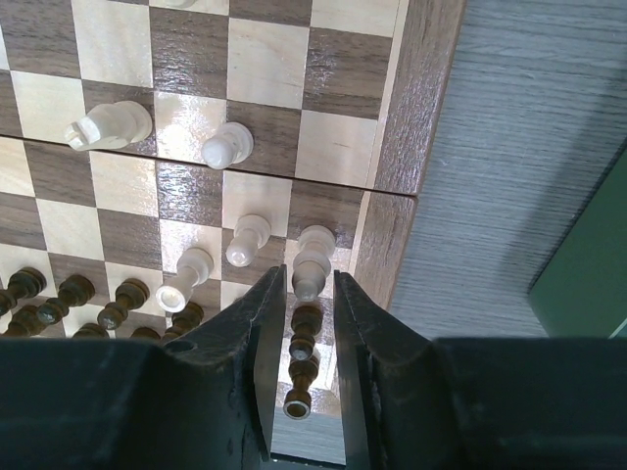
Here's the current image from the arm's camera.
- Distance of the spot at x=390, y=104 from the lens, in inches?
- That's 5.8 in.
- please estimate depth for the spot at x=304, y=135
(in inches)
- About 6.2 in.
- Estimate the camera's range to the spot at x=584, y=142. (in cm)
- Somewhere near 17.1 cm.
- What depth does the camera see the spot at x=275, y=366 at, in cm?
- About 11.6 cm.
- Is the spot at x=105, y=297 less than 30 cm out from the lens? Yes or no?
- Yes
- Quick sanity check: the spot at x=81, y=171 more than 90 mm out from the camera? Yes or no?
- Yes
